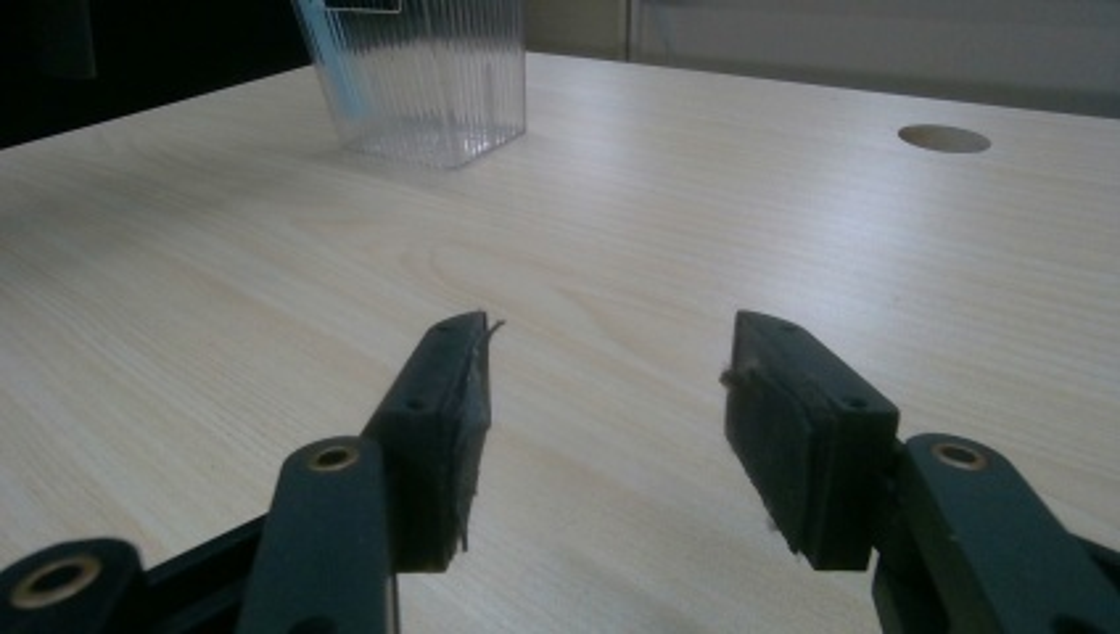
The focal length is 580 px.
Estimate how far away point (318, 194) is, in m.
0.324
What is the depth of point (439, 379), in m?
0.078
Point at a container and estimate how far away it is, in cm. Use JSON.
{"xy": [418, 59], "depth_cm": 30.0}
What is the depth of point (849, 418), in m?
0.069
